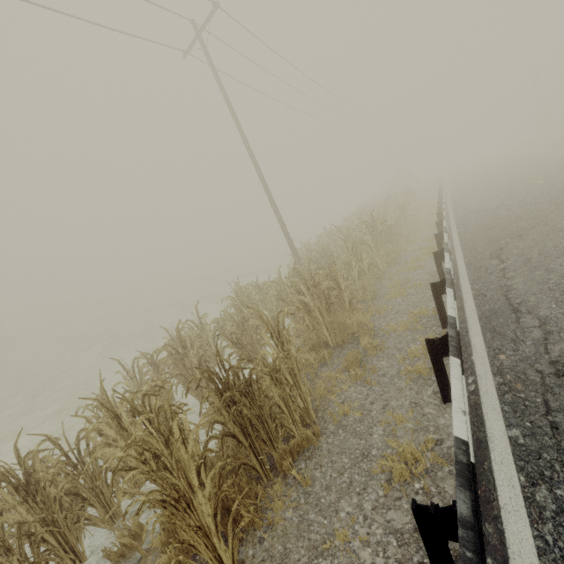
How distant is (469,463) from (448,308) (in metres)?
2.32

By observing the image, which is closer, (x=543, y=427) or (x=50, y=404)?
(x=543, y=427)

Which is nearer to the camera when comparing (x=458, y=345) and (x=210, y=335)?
(x=458, y=345)

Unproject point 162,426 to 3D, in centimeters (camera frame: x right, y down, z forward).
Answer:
(-107, 129, 252)

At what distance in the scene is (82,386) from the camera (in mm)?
12312

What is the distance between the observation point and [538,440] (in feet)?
8.52

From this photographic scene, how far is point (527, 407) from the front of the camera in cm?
294

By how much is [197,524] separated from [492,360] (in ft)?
12.8

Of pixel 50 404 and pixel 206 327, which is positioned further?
pixel 50 404

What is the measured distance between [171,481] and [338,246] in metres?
10.8

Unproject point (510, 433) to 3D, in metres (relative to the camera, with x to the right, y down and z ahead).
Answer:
(2.24, 1.48, 2.77)

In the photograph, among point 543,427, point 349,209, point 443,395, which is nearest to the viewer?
point 543,427

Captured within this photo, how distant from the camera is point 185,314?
19.5 metres

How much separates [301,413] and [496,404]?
2.36 metres

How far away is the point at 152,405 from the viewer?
3459 mm

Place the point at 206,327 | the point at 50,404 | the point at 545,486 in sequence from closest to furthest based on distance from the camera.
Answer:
the point at 545,486 < the point at 206,327 < the point at 50,404

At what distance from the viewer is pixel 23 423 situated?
10.7 metres

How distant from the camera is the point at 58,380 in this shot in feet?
50.1

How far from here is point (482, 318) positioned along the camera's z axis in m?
4.75

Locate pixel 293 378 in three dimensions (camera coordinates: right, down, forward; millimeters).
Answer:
(173, 1401, 4094)

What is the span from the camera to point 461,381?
2.55 metres

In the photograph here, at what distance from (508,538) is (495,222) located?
33.8 feet
